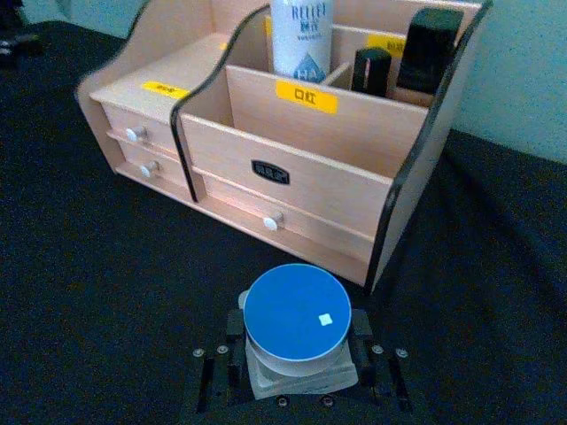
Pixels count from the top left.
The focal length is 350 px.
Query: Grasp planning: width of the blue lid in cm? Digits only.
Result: 4.4
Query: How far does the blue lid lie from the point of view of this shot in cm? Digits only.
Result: 14.7
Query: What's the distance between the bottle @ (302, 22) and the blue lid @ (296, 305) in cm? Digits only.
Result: 18.8
